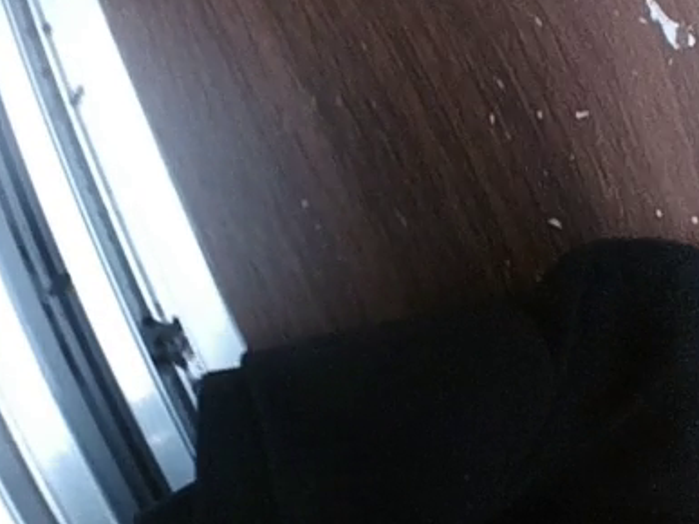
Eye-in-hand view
- the surface at (0,403)-the surface at (696,73) closer to camera: the surface at (0,403)
- the surface at (197,373) camera distance: 104 mm
- the surface at (195,214) camera distance: 97 mm
